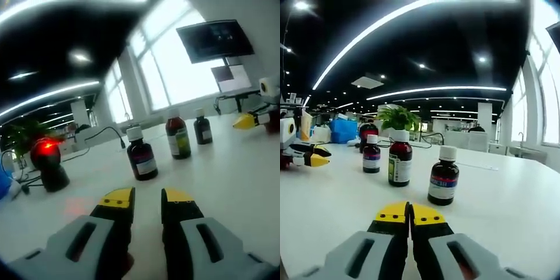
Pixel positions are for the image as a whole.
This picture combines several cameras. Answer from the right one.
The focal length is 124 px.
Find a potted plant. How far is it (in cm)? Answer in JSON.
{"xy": [397, 118], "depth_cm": 95.2}
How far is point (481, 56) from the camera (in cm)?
210.9
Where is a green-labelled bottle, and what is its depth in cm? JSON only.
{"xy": [400, 158], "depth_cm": 23.7}
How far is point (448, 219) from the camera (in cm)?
15.1
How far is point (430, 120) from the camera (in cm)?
545.2
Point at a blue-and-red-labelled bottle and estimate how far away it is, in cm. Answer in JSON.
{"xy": [443, 176], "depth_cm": 18.6}
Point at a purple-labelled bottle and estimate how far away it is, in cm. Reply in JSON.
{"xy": [371, 154], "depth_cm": 30.2}
